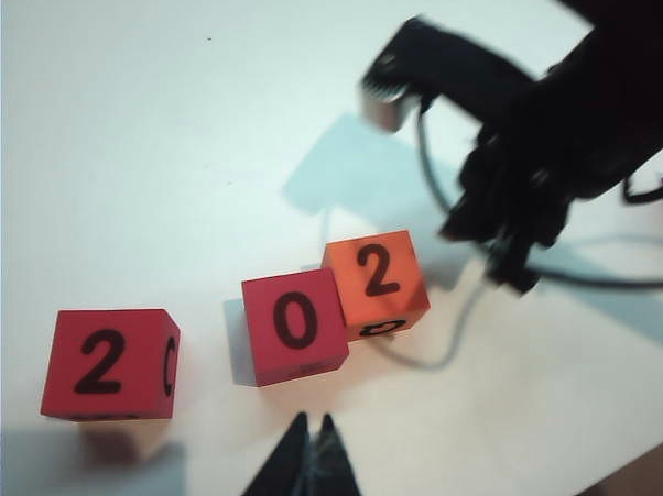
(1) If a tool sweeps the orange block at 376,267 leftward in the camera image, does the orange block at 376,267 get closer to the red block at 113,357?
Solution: yes
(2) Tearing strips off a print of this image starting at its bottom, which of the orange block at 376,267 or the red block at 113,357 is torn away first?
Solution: the red block
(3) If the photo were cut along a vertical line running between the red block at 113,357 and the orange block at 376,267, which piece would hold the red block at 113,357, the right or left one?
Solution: left
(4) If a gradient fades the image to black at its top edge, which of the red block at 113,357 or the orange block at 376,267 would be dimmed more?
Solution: the orange block
